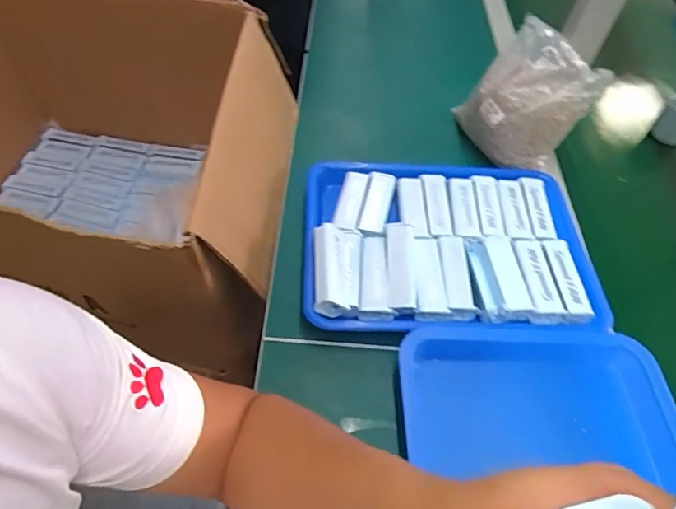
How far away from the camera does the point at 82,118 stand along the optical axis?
883mm

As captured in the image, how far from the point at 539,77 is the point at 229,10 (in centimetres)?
41.9

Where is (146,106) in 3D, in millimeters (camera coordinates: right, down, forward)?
(-324, -250, 833)

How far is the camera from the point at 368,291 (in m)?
0.541

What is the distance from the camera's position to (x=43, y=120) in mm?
875

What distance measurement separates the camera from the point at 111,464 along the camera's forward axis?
295mm

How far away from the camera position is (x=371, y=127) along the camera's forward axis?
982mm

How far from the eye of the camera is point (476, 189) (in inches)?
25.75

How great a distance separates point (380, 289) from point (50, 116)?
0.720 meters

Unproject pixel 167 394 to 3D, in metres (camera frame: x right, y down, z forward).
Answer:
(-0.110, 0.090, 0.317)

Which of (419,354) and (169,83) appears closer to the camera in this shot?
(419,354)

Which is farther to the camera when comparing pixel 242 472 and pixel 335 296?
pixel 335 296

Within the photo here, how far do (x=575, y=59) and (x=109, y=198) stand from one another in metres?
0.748

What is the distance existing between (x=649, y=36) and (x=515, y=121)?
0.831 meters

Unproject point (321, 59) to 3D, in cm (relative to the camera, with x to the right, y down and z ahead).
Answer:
(-3.6, -41.3, 105.1)

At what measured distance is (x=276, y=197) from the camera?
0.658 metres

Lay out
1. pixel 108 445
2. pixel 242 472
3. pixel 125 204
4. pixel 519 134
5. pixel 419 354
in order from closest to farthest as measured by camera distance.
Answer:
1. pixel 108 445
2. pixel 242 472
3. pixel 419 354
4. pixel 519 134
5. pixel 125 204

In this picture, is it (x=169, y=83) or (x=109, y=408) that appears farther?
(x=169, y=83)

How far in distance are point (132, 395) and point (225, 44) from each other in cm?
54.3

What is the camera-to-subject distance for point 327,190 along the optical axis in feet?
2.185

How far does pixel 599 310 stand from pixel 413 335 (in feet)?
0.717

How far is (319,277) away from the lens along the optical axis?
52.3 cm

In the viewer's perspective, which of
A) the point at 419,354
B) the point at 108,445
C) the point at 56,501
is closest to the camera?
the point at 56,501
